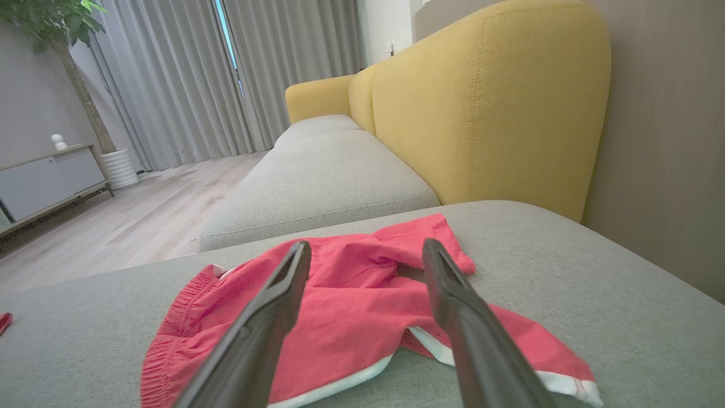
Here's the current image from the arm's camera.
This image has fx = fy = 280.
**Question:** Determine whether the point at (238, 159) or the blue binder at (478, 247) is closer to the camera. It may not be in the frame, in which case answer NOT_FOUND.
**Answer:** NOT_FOUND

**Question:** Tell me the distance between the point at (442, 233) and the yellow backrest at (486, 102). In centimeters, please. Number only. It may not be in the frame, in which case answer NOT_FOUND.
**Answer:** 31.9

